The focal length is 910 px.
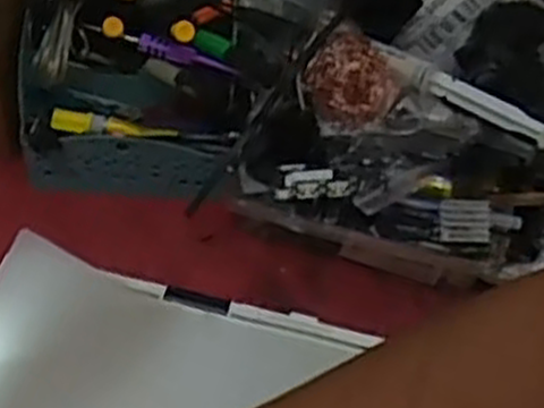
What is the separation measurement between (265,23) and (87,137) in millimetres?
134

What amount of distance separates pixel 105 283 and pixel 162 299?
34 mm

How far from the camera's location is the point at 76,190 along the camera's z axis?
0.597 m

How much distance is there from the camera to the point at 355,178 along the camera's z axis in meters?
0.554

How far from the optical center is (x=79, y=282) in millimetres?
503

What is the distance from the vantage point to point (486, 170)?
583 millimetres

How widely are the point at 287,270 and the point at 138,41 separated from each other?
171mm

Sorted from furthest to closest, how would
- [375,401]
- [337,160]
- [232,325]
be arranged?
[337,160] → [232,325] → [375,401]

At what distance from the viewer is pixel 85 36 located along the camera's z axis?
1.826 feet

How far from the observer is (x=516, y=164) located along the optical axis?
0.587 meters

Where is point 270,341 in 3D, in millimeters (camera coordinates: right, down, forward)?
(-2, 75, 515)

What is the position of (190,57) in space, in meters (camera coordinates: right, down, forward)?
(-0.050, -0.091, 0.557)

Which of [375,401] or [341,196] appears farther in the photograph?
[341,196]

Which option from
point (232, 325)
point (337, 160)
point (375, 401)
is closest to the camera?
point (375, 401)

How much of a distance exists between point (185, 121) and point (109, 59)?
63 mm

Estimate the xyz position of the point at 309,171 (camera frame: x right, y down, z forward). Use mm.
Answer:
(22, -20, 555)

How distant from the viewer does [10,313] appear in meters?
0.477

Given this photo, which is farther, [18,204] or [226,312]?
[18,204]

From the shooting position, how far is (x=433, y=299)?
1.890ft

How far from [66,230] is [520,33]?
0.318 metres

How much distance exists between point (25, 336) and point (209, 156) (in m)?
0.168

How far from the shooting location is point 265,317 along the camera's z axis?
0.523 meters
